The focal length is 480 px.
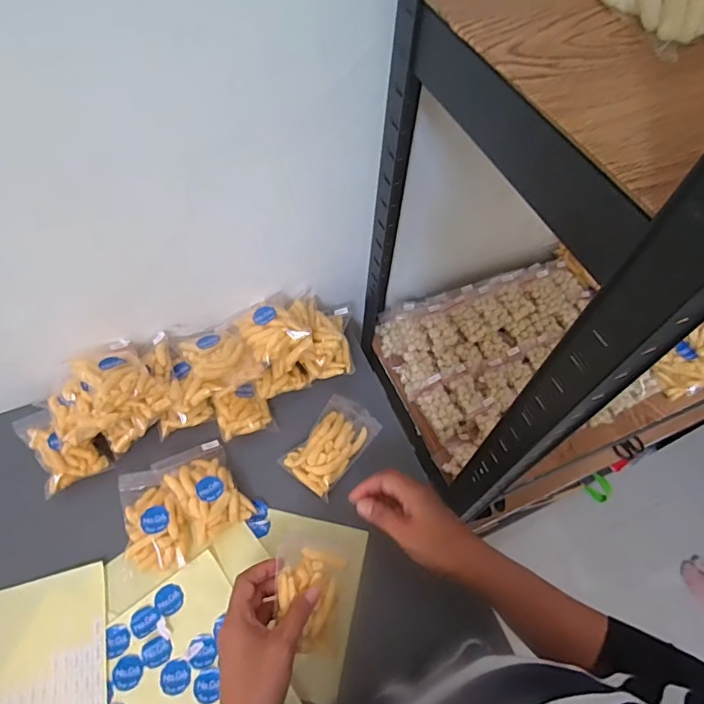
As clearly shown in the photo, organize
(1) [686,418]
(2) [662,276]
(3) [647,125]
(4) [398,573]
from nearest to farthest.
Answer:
(2) [662,276] < (3) [647,125] < (4) [398,573] < (1) [686,418]

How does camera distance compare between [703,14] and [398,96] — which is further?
[398,96]

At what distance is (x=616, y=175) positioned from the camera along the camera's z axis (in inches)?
9.00

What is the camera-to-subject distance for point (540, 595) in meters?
0.41

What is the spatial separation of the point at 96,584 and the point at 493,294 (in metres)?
0.61

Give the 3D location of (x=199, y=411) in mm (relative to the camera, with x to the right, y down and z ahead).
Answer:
(-186, 73, 586)

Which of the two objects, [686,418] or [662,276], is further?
[686,418]

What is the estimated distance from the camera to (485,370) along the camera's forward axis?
0.66 metres

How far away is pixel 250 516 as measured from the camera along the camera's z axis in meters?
0.54

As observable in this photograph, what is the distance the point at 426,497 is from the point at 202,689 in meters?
0.28

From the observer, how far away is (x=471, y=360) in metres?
0.67

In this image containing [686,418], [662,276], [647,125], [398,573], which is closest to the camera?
[662,276]

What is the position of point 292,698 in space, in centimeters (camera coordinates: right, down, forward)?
(-5.6, 32.6, 45.1)

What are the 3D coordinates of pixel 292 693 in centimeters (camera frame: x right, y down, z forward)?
(-5.6, 32.5, 45.5)

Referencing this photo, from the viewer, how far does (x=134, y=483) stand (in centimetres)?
53.9

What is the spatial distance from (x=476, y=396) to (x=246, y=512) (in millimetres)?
320

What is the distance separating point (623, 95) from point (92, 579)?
1.987ft

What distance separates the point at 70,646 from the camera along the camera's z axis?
18.38 inches

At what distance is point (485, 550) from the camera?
42.7 cm

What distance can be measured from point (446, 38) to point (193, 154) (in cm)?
54.3

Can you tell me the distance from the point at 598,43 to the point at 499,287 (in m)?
0.42

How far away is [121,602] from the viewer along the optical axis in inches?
19.27

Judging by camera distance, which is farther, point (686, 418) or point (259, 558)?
point (686, 418)
